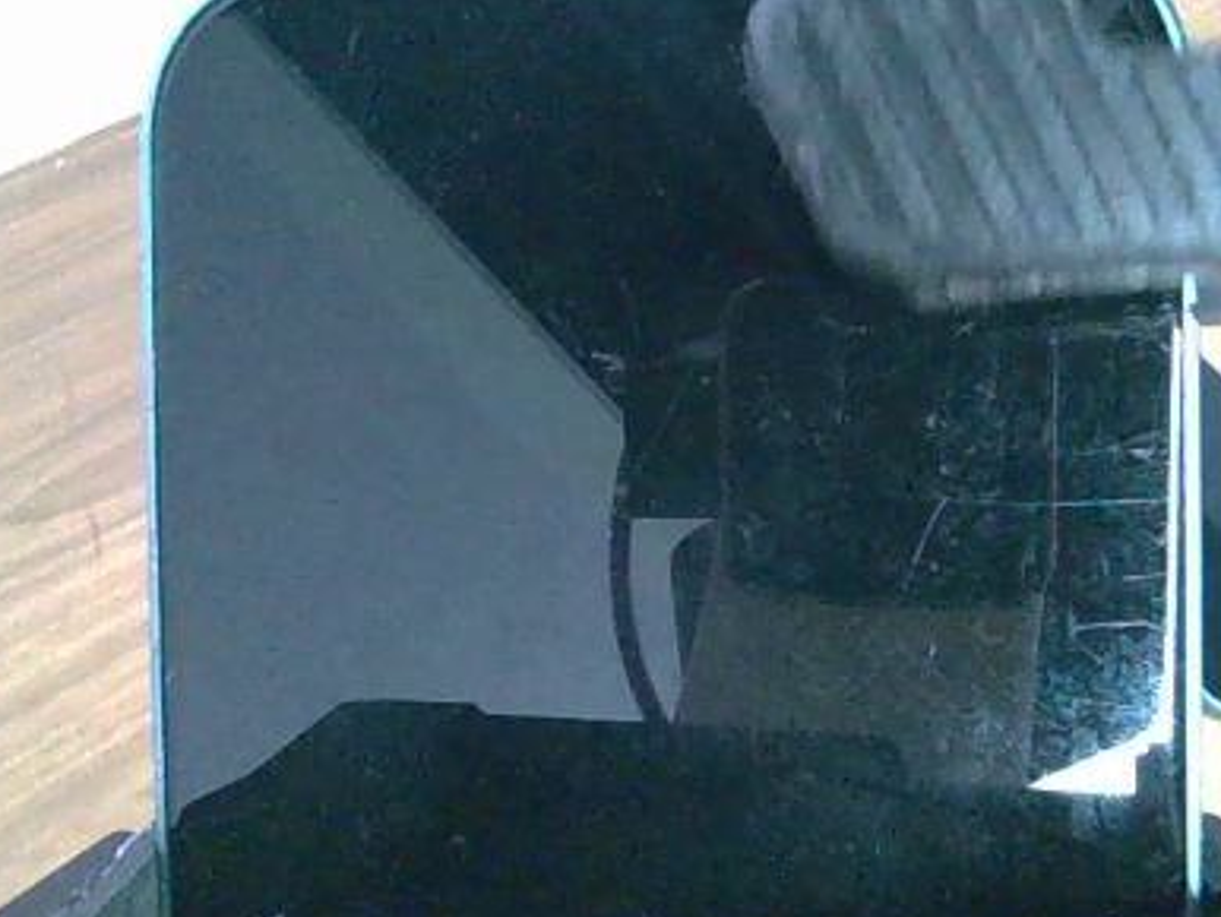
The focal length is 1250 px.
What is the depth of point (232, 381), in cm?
8.2
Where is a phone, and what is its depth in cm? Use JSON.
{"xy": [558, 915], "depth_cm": 7.8}
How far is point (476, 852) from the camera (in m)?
0.08
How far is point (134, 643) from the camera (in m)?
0.32
